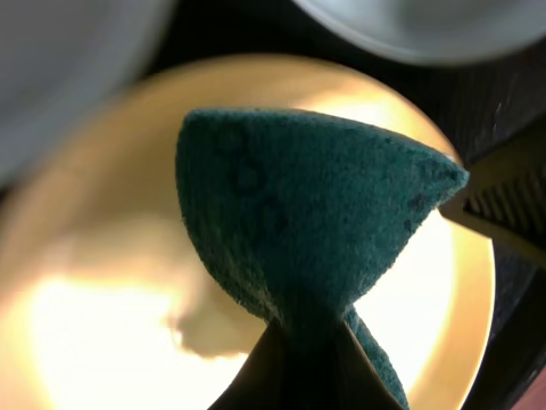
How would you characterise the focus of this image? The green item is fairly clear, while much of the background is blurred.
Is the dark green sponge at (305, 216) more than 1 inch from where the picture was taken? yes
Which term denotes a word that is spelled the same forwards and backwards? A palindrome
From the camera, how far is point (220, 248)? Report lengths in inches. 3.6 inches
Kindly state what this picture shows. The picture shows a dark green, soft-looking item pinched by a dark gripper above a round, pale yellowish dish.
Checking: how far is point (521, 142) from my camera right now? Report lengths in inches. 4.0 inches
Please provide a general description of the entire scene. A dark green, soft-looking piece of material is held at the bottom of the view by what appears to be a dark gripper. Behind it is a round, pale yellowish dish with bright reflections on its surface. Parts of other pale, rounded objects appear near the top against a dark background.
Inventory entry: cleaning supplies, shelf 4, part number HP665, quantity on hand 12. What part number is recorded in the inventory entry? HP665
